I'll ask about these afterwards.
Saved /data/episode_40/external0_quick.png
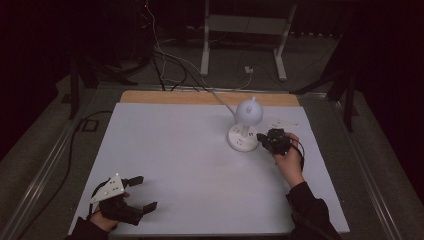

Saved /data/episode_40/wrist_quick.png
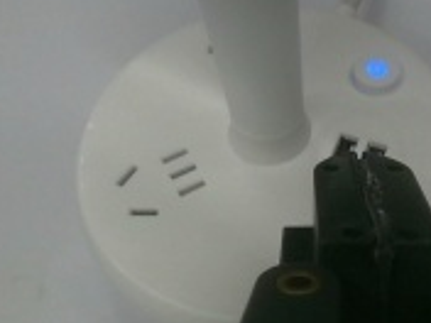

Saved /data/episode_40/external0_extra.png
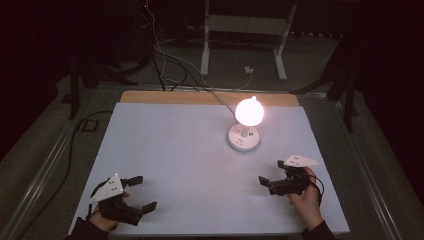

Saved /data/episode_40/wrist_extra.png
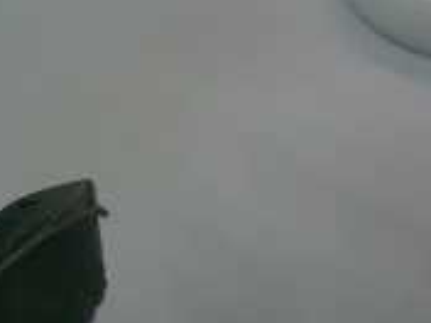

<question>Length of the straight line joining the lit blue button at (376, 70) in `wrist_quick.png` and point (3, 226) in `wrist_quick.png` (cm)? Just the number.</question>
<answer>13.4</answer>
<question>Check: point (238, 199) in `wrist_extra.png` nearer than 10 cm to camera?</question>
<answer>No.</answer>
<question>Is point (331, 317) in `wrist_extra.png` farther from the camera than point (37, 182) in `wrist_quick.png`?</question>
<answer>No.</answer>
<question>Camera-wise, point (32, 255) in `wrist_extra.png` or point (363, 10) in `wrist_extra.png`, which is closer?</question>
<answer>point (32, 255) in `wrist_extra.png`</answer>
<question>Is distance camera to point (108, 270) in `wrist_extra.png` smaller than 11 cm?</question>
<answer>No.</answer>
